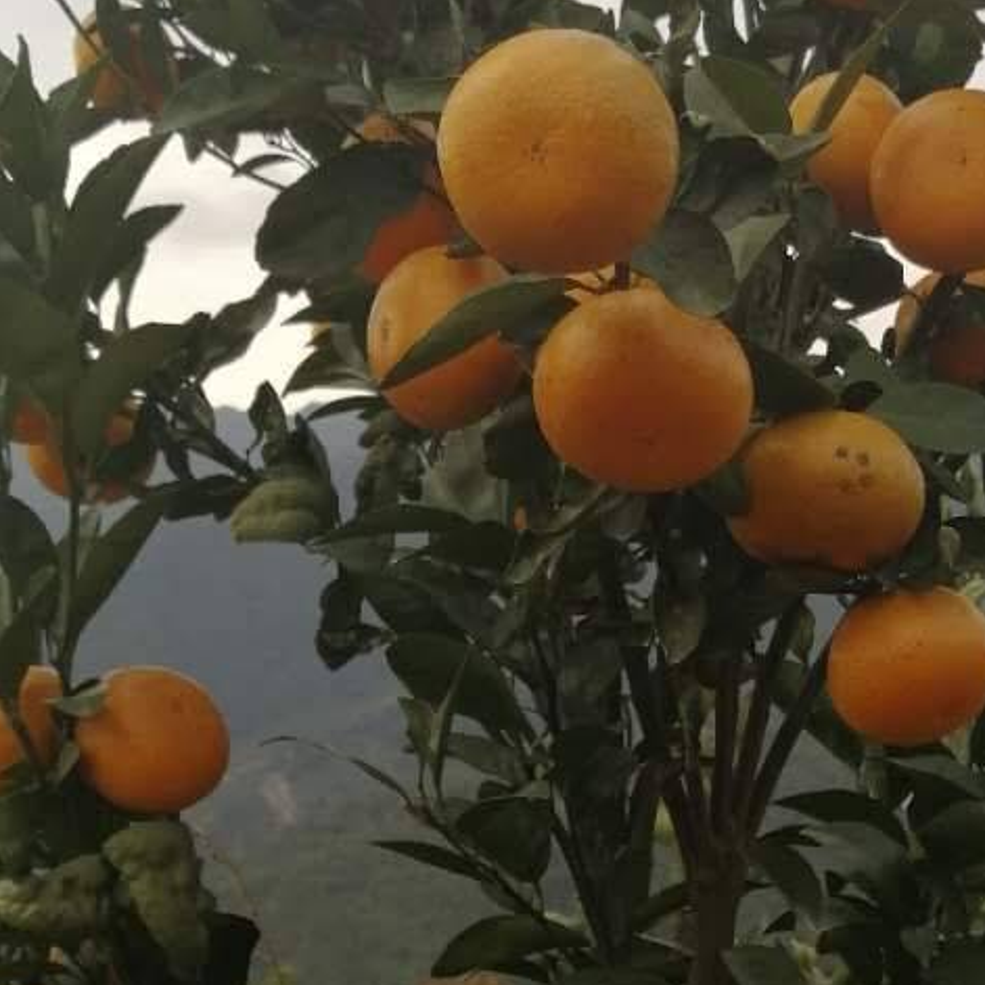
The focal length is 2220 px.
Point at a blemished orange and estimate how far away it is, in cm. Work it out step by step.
Position in the image: (559, 149)
Edges: (546, 26), (571, 270)
Size in pixels = √((571 − 546)² + (270 − 26)²) = 245 px
Real size ≈ 6.9 cm
Distance from the camera = focal length × real size / size in pixels = 2220 × 6.9 / 245 = 62.5 cm
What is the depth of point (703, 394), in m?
0.650
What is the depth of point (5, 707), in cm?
76.0
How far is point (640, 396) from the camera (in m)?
0.643
